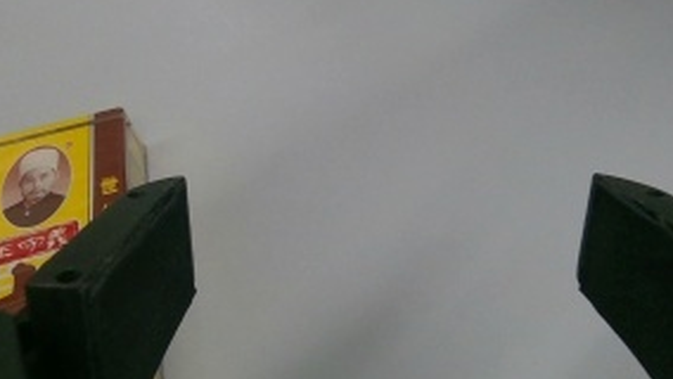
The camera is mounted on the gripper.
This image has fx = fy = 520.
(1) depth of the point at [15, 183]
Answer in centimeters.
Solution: 16.7
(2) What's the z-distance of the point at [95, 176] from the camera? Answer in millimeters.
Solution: 167
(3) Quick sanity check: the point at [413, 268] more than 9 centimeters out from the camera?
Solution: yes
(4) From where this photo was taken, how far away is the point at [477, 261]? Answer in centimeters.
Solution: 16.8
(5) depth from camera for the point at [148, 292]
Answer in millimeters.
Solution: 81
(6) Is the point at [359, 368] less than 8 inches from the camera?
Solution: yes
